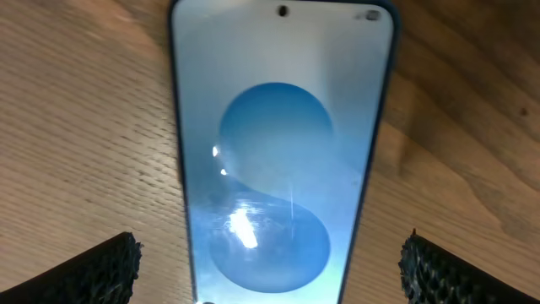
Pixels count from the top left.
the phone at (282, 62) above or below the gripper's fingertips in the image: Above.
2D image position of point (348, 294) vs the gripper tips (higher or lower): Lower.
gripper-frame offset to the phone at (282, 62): 0.2 inches to the right, 2.3 inches up, 1.0 inches forward.
